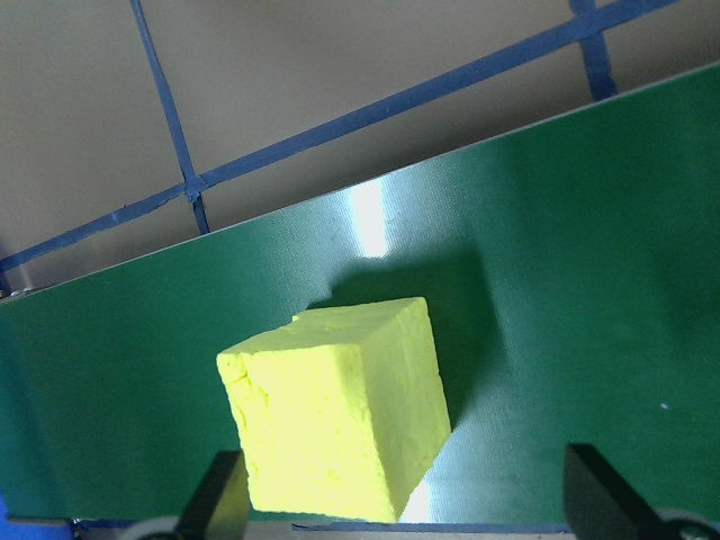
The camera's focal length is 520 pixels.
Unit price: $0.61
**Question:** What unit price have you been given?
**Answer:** $0.61

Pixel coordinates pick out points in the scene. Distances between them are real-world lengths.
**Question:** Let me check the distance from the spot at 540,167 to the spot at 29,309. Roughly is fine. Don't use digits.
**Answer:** Three hundred six millimetres.

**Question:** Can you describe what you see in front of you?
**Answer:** A bright yellow block with slightly rough edges sits on a glossy dark green surface that reflects some light. Beyond the surface are pale tiles separated by dark blue lines. Two dark gripper fingertips are visible along the bottom edge of the view.

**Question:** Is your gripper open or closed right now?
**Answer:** It's open

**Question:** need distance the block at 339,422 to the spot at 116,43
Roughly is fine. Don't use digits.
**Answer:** Three hundred two millimetres.

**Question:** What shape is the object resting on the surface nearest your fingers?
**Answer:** It is a roughly cube-shaped block.

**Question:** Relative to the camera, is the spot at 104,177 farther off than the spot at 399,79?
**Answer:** Yes.

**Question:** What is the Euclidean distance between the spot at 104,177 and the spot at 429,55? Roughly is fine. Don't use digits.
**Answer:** Two hundred forty-five millimetres.

